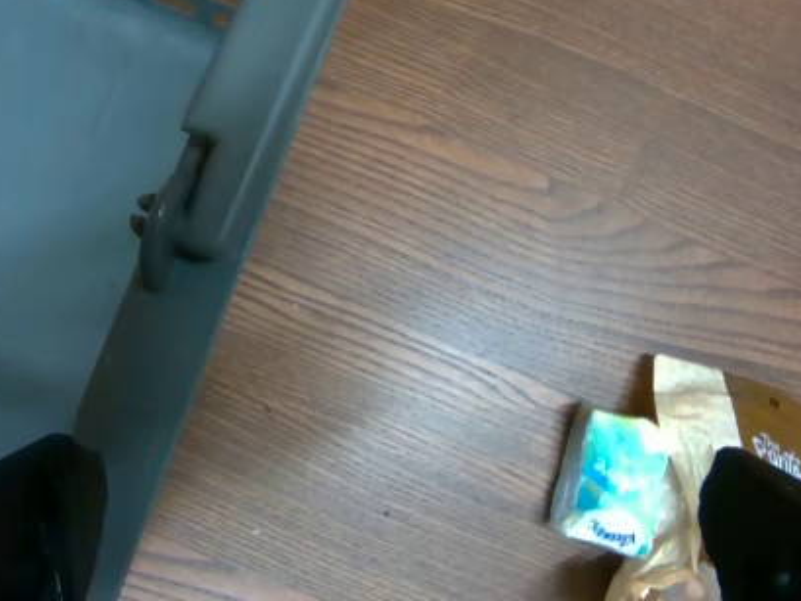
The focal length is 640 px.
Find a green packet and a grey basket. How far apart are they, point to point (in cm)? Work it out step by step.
Green packet: pixel (613, 504), depth ~ 34.8 cm
Grey basket: pixel (47, 51), depth ~ 37.8 cm
Offset across the image ~ 41.8 cm
Depth offset = 37.8 - 34.8 = 3.0 cm
Straight-line distance = sqrt(offset across the image**2 + depth offset**2) = sqrt(41.8**2 + 3.0**2) = 41.9 cm
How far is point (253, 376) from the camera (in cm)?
36.9
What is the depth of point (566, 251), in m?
0.400
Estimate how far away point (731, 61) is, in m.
0.432
